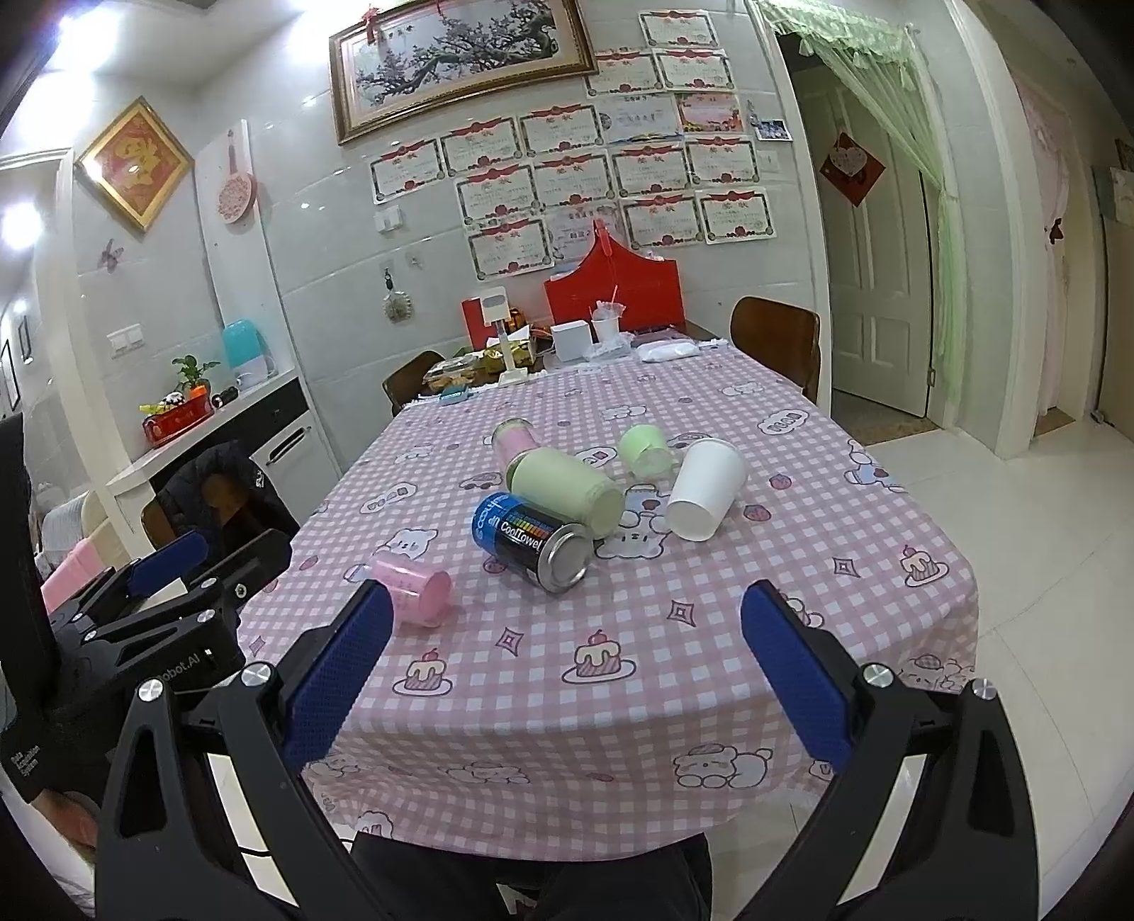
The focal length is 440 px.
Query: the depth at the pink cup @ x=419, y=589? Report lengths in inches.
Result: 13.7 in
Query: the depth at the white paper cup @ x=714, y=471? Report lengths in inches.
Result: 15.8 in
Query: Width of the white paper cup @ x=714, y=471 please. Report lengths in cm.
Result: 5.9 cm
